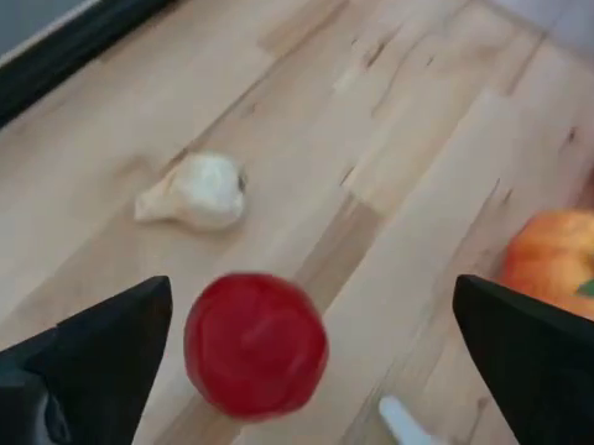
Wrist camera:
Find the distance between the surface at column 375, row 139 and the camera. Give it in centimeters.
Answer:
Around 27.9 cm.
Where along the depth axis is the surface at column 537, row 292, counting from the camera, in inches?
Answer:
Around 7.9 in.
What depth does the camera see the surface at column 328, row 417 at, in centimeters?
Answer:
Around 20.9 cm.
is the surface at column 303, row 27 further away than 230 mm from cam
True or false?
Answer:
True.
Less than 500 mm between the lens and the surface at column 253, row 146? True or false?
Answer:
True.
